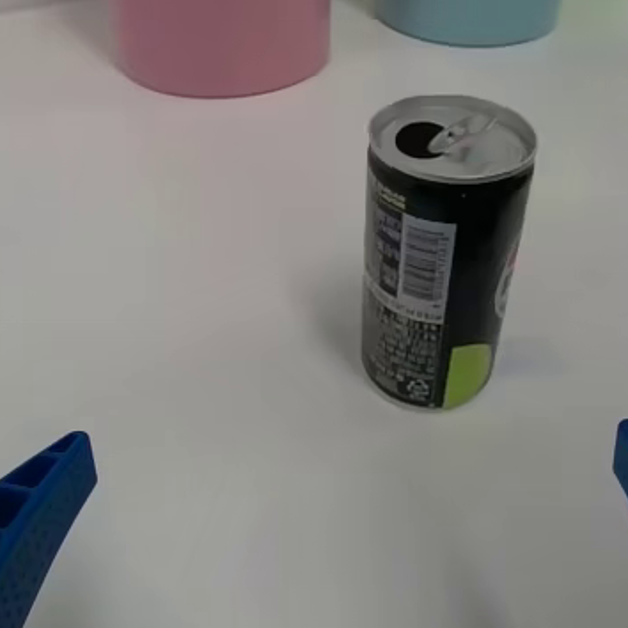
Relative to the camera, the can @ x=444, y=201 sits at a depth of 7.9in.
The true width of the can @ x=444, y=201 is 1.9in.
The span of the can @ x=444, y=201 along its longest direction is 4.4in.
